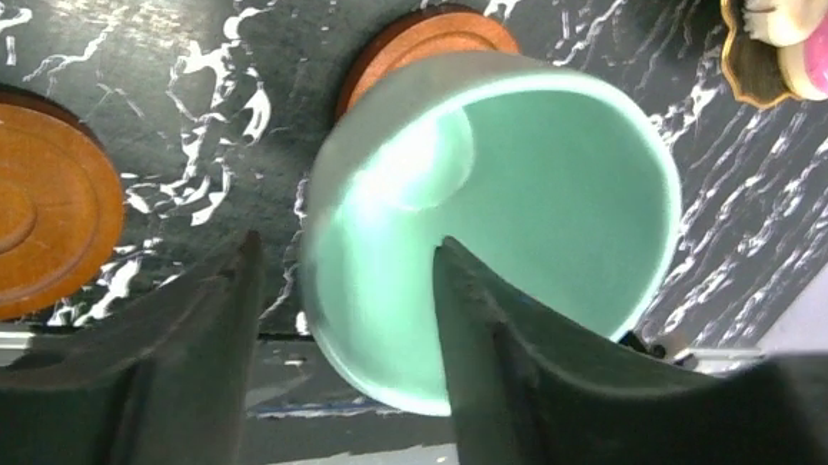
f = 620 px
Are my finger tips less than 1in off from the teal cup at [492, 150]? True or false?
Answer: false
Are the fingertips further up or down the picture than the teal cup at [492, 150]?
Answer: down
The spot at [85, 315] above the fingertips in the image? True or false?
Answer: false
